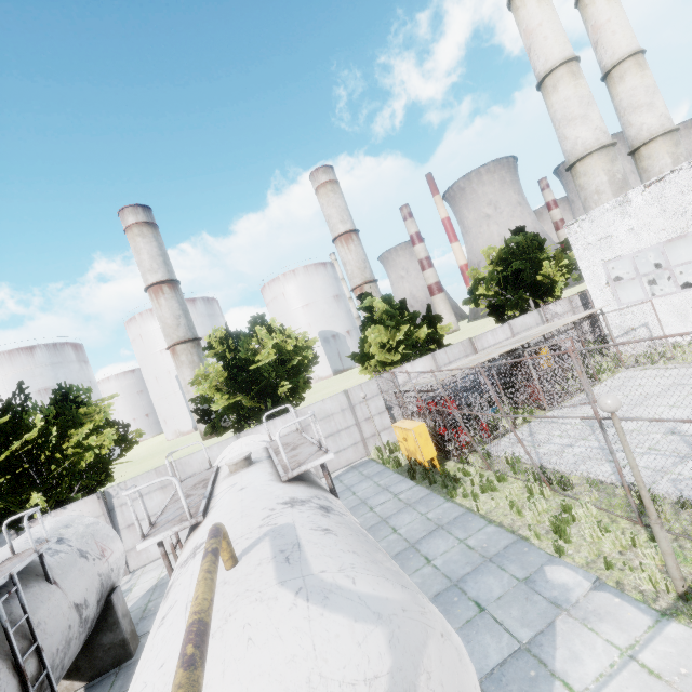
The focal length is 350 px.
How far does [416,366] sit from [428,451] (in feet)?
25.0

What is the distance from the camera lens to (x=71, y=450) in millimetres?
15797

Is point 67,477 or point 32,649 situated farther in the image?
point 67,477

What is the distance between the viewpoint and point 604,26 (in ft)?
83.6

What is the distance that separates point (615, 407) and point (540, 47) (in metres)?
29.1

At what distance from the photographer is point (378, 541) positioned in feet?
33.9

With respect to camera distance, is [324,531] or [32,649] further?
[32,649]

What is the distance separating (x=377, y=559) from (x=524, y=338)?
616 inches

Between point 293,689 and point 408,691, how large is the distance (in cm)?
82

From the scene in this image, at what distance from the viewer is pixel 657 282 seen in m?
21.3

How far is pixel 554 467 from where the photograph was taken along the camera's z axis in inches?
380

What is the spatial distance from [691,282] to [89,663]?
111 feet

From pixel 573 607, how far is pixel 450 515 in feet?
14.1

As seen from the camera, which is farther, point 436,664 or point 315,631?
point 436,664

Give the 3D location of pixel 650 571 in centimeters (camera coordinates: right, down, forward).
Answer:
(520, 385, 591)

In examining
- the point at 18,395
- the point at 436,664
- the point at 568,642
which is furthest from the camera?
the point at 18,395

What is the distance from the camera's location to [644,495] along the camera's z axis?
5.57 meters

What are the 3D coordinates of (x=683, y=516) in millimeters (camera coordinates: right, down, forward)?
(6954, 3505, 7121)

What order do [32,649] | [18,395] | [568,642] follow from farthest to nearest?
[18,395]
[32,649]
[568,642]

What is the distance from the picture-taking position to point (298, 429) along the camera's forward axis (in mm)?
9102

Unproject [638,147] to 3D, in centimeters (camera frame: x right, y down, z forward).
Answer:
(2186, -1483, 2586)

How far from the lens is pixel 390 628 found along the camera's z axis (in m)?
2.68

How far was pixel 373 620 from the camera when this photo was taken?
8.79ft
